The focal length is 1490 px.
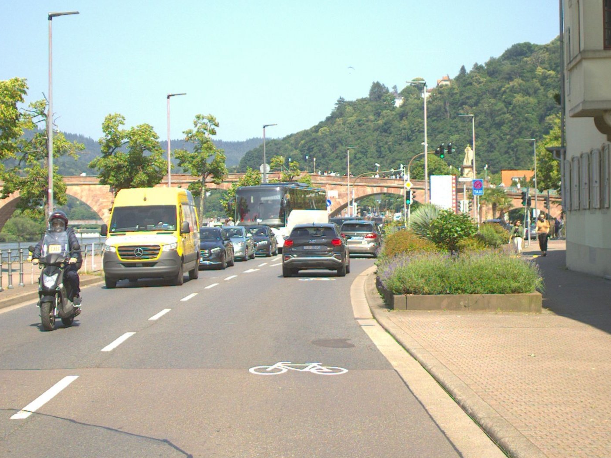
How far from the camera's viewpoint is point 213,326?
2146 cm

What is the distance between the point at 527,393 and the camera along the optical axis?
12.8 meters

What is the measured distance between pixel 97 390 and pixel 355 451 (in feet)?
13.5

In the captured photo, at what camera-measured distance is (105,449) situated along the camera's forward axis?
9733 millimetres

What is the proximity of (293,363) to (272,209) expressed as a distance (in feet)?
191

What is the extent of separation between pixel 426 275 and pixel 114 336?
271 inches

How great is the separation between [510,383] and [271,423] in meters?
3.33

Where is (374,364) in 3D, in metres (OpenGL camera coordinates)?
(0.74, -1.44, -15.95)

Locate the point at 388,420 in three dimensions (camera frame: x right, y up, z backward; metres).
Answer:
(0.63, -1.47, -11.46)

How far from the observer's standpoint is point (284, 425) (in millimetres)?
10955

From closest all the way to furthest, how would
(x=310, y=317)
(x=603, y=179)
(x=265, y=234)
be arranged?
1. (x=310, y=317)
2. (x=603, y=179)
3. (x=265, y=234)

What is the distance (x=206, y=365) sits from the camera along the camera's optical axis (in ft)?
50.9

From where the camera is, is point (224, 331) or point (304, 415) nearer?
point (304, 415)

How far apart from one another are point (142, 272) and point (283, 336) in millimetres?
18195

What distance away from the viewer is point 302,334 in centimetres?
2015

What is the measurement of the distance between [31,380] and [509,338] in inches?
278

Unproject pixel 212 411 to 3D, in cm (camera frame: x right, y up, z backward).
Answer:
(-74, -144, -1180)

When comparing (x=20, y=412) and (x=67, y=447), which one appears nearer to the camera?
(x=67, y=447)

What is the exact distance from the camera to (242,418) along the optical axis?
11.4 meters

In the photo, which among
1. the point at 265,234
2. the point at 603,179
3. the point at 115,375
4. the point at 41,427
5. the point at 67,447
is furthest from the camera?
the point at 265,234

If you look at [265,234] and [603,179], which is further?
[265,234]

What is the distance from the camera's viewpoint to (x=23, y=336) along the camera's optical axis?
19740mm

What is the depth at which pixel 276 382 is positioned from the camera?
46.1ft
